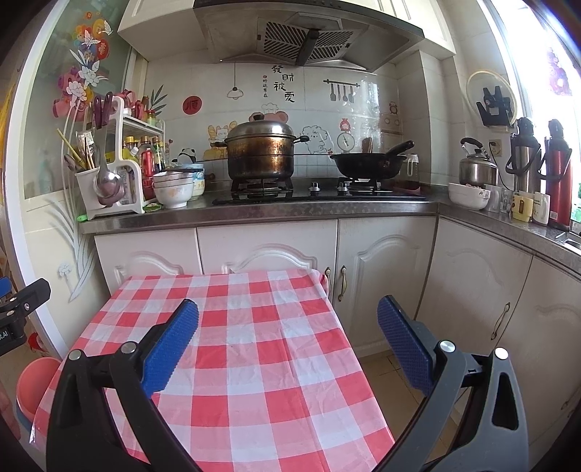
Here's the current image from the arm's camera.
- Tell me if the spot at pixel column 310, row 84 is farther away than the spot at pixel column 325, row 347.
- yes
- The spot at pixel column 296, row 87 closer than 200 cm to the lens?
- yes
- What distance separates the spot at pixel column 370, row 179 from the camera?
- about 83.0 cm
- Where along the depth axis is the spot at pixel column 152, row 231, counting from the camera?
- about 56.5 cm
